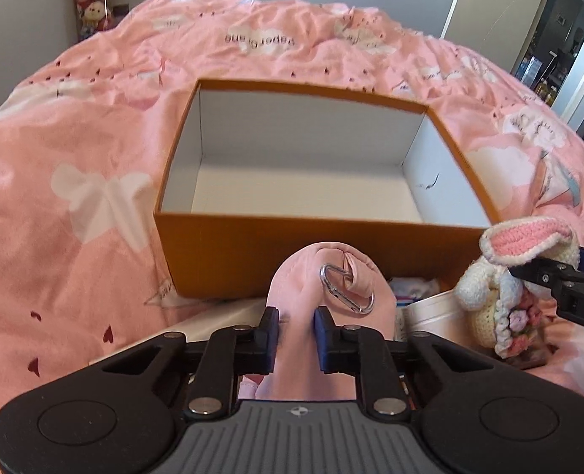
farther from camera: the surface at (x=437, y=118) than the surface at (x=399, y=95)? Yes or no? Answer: no
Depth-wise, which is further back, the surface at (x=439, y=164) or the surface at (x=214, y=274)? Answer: It's the surface at (x=439, y=164).
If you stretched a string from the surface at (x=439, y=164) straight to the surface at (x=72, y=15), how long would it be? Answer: Best guess: 237 centimeters.
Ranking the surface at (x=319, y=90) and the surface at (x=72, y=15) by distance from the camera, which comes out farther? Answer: The surface at (x=72, y=15) is deeper.
